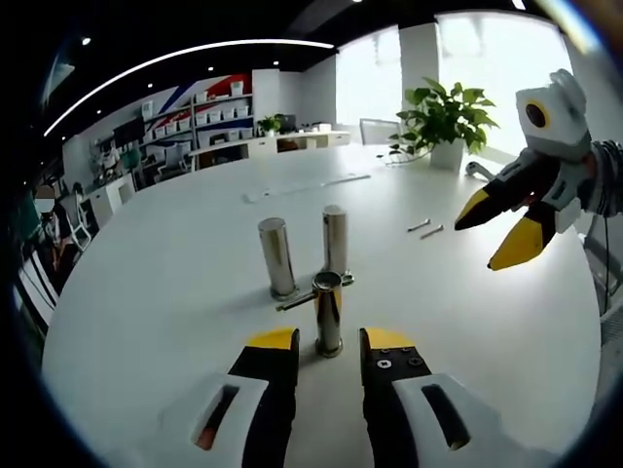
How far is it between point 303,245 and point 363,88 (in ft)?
13.057

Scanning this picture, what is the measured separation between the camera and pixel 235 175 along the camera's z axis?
565 millimetres

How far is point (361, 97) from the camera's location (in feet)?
10.315

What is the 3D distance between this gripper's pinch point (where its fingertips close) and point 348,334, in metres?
0.024

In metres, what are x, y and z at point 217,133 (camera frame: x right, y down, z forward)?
(-2.566, -2.517, 3.993)

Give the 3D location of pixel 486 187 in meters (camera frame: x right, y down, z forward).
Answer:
(0.155, -0.049, 0.149)

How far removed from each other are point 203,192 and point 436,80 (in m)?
2.804

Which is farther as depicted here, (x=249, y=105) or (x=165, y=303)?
(x=249, y=105)

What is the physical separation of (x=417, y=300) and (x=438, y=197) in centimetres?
29.5

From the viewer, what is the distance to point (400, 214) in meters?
0.295

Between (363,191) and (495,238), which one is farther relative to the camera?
(363,191)

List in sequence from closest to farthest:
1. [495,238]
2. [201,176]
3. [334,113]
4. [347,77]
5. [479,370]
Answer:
[479,370]
[495,238]
[201,176]
[347,77]
[334,113]

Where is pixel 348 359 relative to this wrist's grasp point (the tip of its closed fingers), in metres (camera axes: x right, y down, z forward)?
(0.011, 0.019, 0.001)

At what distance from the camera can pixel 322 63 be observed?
11.883 feet

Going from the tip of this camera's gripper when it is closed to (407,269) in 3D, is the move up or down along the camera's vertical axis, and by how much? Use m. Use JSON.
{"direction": "up", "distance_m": 0.028}

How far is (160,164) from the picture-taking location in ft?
11.335

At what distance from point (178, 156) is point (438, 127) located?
5.097m

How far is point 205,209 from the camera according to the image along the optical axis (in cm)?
34.0

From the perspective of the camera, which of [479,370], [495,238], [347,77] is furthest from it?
[347,77]

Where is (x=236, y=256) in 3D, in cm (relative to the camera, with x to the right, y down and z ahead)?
(-9.8, 2.1, 21.4)

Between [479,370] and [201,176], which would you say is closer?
[479,370]

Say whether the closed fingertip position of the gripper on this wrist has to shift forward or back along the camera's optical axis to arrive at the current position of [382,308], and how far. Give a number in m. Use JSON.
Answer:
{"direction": "forward", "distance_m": 0.036}

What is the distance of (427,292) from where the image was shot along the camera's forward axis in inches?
6.41

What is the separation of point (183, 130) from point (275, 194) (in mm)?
5138

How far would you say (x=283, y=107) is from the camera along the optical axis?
459.1 cm

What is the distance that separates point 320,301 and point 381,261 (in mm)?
126

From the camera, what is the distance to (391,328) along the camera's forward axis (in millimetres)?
135
